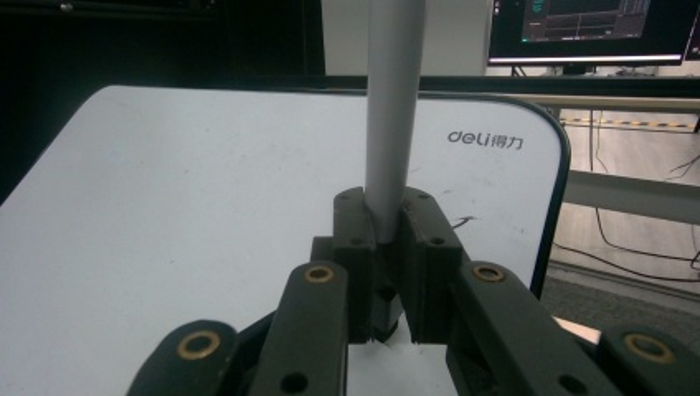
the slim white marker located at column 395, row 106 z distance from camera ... 7.8 cm
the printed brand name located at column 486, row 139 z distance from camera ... 14.6 cm
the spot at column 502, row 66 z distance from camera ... 146.3 cm
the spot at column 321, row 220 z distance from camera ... 16.0 cm
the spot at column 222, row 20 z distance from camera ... 129.1 cm
